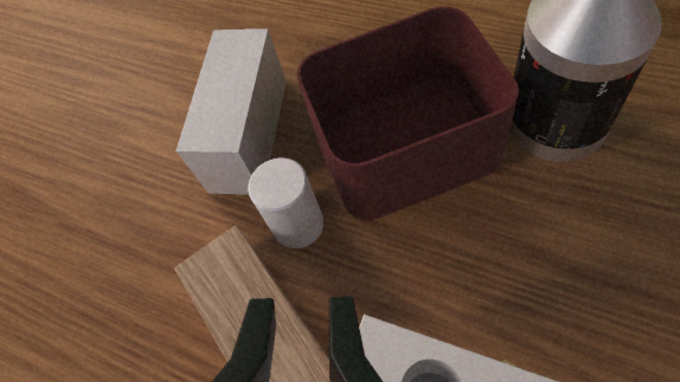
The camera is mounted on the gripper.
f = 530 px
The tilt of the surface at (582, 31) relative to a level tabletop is 55°.
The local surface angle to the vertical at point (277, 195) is 90°.
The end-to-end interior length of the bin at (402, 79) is 10.4 centimeters.
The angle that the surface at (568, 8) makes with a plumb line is 35°.
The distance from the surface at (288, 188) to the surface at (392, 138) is 9.9 centimeters.
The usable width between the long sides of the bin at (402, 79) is 8.2 centimeters.
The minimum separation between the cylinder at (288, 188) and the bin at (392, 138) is 1.5 centimeters.
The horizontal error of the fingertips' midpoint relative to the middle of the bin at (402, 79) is 15.1 centimeters.
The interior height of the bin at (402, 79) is 6.5 centimeters.
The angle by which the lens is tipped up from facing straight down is 29°.
